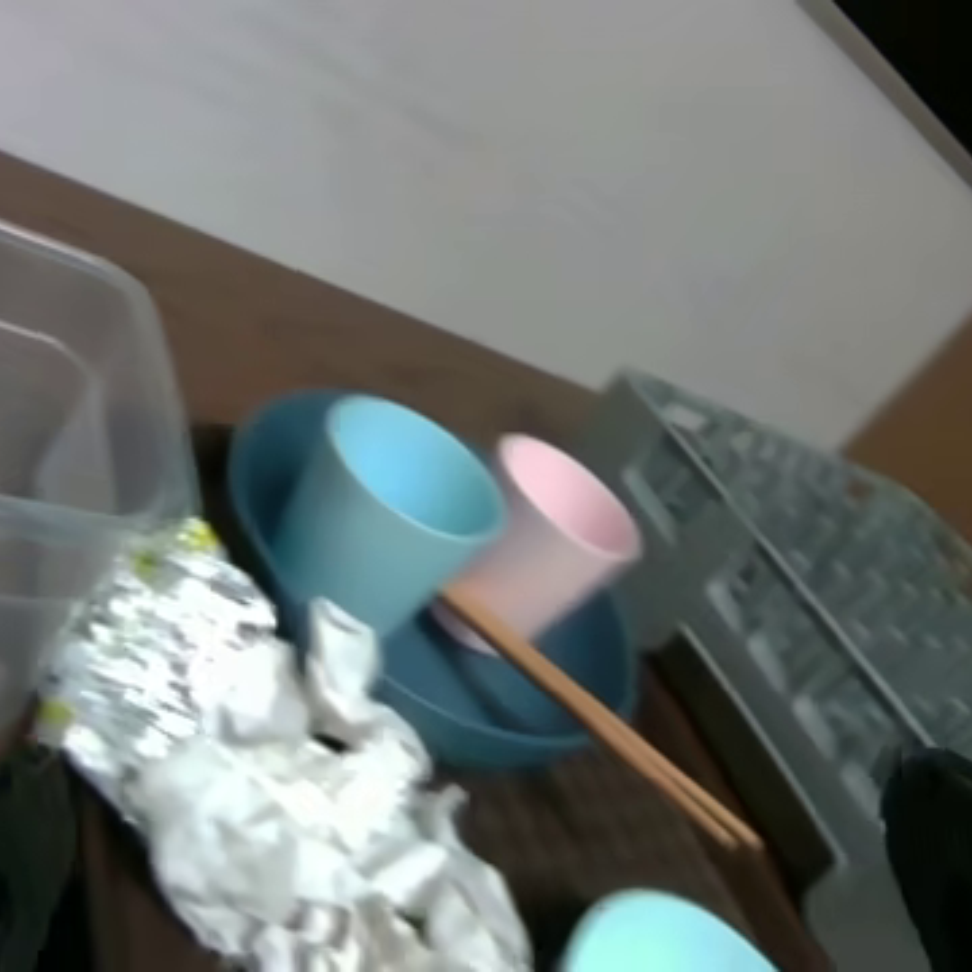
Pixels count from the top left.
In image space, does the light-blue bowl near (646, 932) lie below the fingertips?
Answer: Yep.
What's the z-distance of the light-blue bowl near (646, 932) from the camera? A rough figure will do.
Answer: Around 11 inches.
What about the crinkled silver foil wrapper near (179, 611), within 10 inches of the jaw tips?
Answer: Yep.
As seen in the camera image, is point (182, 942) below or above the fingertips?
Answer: Below.
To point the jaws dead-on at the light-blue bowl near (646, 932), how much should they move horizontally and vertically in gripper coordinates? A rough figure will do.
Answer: 2 inches right; 7 inches down.
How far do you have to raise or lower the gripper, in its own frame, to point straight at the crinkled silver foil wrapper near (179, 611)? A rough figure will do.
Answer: 3 inches down.
